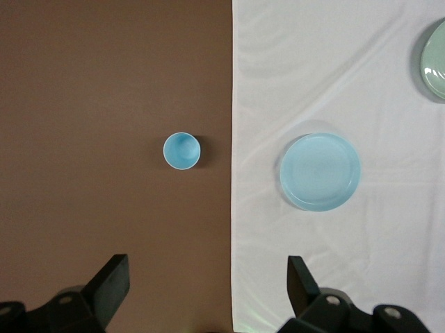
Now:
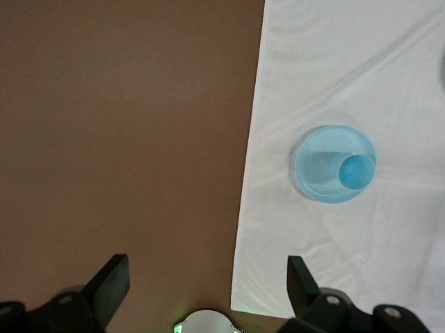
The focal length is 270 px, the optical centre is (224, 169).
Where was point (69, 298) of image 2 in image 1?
on the gripper
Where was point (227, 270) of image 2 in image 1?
[225, 291]
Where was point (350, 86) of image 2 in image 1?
[325, 94]
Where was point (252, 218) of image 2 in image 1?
[245, 234]
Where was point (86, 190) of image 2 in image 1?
[76, 222]
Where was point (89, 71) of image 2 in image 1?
[70, 105]
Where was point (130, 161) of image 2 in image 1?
[117, 189]
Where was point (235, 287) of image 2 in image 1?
[235, 307]
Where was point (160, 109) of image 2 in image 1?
[143, 135]
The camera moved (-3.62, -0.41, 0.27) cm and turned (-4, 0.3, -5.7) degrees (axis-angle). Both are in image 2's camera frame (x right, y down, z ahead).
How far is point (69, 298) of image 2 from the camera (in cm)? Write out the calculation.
Match in image 1: it moves with the camera, so can't triangulate
Depth ≈ 10.5 cm
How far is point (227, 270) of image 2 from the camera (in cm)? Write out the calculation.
Match in image 1: (225, 291)
Lens distortion: small
Without the rotation = (225, 291) rotated by (4, -0.3, 5.7) degrees = (213, 268)
Parallax in x = 213 − 227 = -14 px
Pixels from centre = 213 − 224 = -11 px
Depth = (focal length × move right − pixels from centre × move ahead) ÷ parallax = (270 × (-3.62) − (-11) × 0.27) ÷ (-14) = (-977.4 − (-2.97)) ÷ (-14) = -974.43 ÷ (-14) = 69.6 cm
